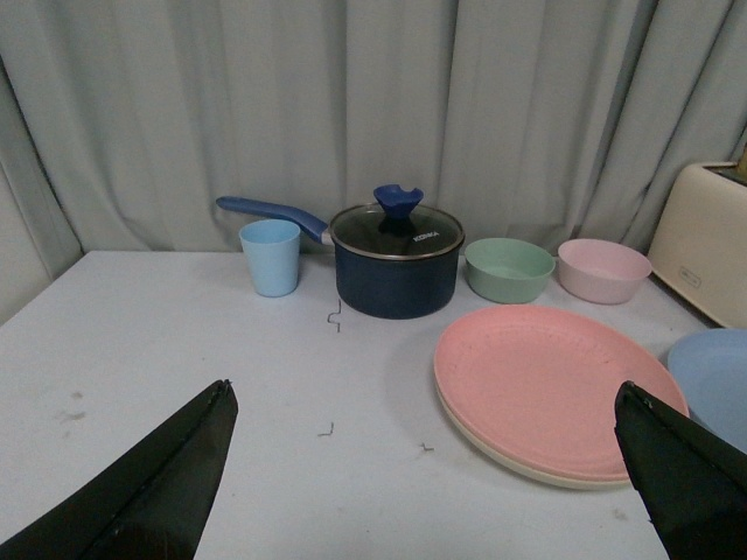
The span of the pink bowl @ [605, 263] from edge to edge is 11.2 cm.
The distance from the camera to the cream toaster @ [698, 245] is 58.7 cm.
